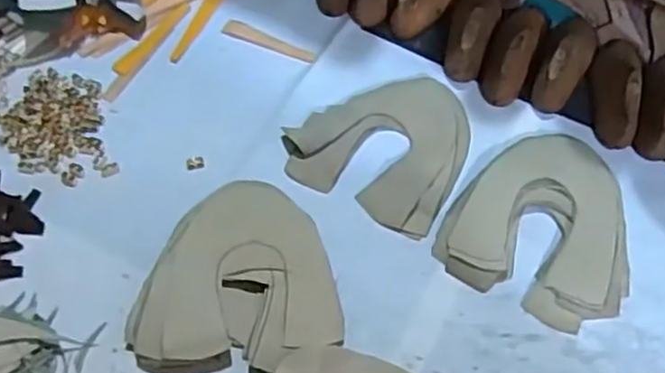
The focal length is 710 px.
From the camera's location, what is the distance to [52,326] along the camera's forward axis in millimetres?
624

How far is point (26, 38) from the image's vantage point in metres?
0.782

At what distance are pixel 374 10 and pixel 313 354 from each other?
15.88 inches

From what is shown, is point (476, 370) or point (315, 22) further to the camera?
point (315, 22)

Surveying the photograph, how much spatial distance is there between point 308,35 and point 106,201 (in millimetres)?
289

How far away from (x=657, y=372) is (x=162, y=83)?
1.872 ft

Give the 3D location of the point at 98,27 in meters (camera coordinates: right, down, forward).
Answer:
(-0.256, -0.176, 0.803)

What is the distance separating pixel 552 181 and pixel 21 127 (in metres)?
0.536

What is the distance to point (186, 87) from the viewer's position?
774mm

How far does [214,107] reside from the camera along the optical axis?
2.486ft

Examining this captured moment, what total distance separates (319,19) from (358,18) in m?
0.045

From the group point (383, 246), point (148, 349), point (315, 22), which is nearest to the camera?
point (148, 349)

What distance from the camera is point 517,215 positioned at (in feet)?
2.211

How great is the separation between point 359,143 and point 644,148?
0.298 metres

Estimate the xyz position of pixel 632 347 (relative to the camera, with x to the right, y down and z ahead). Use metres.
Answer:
(0.272, 0.145, 0.619)

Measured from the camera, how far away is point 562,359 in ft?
2.023

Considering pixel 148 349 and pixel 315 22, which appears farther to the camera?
pixel 315 22

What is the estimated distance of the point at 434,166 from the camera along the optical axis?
0.709 meters

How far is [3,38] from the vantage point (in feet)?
2.547

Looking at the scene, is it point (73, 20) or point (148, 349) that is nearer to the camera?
point (148, 349)

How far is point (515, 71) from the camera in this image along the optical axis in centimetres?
73.6

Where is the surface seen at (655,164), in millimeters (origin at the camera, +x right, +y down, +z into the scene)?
(335, -22, 709)

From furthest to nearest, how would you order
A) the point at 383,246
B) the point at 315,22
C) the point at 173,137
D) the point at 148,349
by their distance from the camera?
the point at 315,22 → the point at 173,137 → the point at 383,246 → the point at 148,349
